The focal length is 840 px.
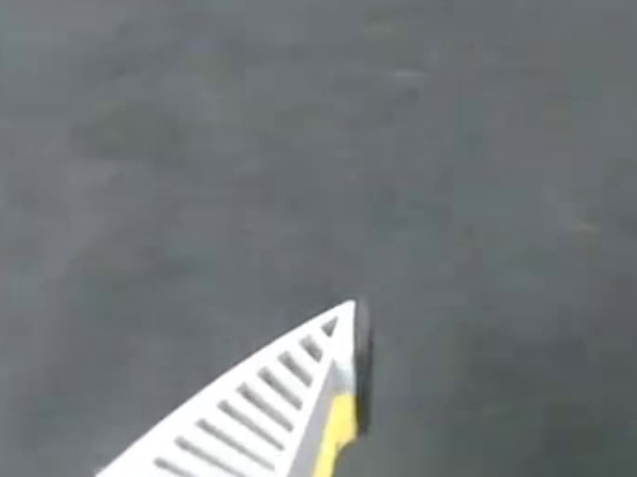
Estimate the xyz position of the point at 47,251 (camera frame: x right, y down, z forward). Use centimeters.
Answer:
(-6.9, 0.3, 22.6)

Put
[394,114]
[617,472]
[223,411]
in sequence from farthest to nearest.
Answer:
[394,114] → [617,472] → [223,411]

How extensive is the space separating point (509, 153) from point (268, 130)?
71mm

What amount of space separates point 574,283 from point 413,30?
9.1cm

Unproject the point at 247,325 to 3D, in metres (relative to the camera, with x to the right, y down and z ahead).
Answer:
(-0.018, 0.023, 0.225)

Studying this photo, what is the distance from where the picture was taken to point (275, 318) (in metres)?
0.226

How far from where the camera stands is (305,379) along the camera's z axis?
11.9 centimetres

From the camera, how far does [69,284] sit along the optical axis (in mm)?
224

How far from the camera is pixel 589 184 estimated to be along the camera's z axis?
245 mm

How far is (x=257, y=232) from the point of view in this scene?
23.2cm

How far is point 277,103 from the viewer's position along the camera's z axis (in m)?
0.244

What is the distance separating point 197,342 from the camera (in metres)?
0.222

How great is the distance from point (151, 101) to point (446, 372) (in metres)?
0.111

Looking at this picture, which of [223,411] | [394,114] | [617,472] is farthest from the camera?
[394,114]

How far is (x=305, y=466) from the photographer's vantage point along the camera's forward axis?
0.342 feet

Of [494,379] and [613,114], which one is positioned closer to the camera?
[494,379]

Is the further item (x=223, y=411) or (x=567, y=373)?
(x=567, y=373)

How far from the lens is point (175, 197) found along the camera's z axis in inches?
9.18

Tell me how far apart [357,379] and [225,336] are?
105mm

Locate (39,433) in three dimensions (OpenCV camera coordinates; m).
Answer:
(-0.065, 0.046, 0.213)

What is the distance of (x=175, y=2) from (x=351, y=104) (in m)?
0.060

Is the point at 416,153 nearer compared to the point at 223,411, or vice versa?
the point at 223,411
